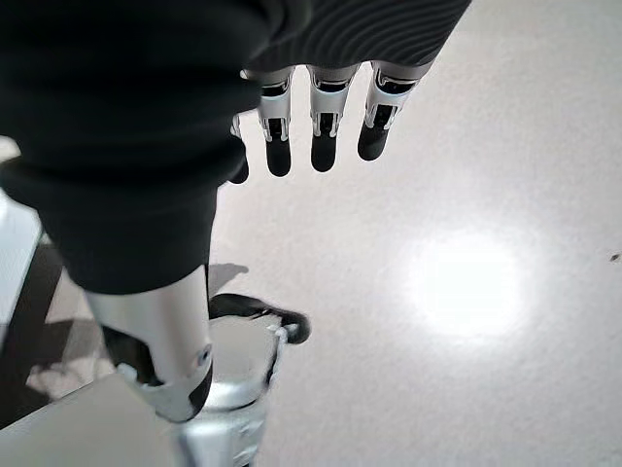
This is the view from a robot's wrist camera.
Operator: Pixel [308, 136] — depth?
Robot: 60.8 centimetres
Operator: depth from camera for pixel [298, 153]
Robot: 60.4 centimetres
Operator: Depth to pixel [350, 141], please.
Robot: 59.3 centimetres
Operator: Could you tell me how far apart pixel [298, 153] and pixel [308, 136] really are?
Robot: 4.0 centimetres
